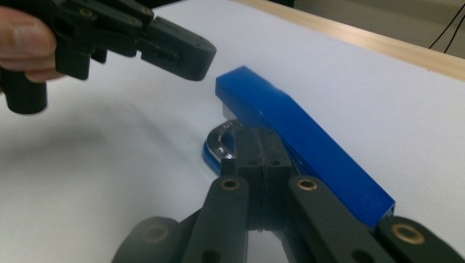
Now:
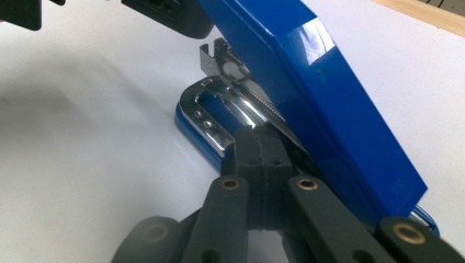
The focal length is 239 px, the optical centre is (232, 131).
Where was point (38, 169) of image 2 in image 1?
[98, 195]
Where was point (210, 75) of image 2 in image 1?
[229, 119]
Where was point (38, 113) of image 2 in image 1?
[97, 151]
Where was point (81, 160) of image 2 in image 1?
[129, 188]
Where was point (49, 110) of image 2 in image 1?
[105, 149]
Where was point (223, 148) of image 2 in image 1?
hidden
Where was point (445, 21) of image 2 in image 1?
[441, 63]
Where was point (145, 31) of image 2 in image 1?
[177, 84]
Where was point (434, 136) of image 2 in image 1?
[426, 166]
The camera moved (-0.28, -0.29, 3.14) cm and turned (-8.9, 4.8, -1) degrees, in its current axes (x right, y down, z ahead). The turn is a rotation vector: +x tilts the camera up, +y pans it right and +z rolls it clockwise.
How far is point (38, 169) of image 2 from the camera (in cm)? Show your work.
Same point in image 1: (98, 195)
Lens distortion: small
Without the rotation = (98, 195) rotated by (8.9, -4.8, 1) degrees = (74, 156)
Shift in x = 74 - 38 = 36 px
Pixels from centre = 74 - 232 = -158 px
Depth = (focal length * move right - pixels from centre * move ahead) / shift = (239 * (-0.28) - (-158) * 3.14) / 36 = (-66.92 - (-496.12)) / 36 = 429.2 / 36 = 11.9 cm
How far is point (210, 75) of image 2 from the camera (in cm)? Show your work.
Same point in image 1: (229, 119)
Lens distortion: small
Without the rotation = (229, 119) rotated by (8.9, -4.8, 1) degrees = (209, 81)
Shift in y = 81 - 75 = 6 px, too small to triangulate
Depth by eye ≈ 12.4 cm
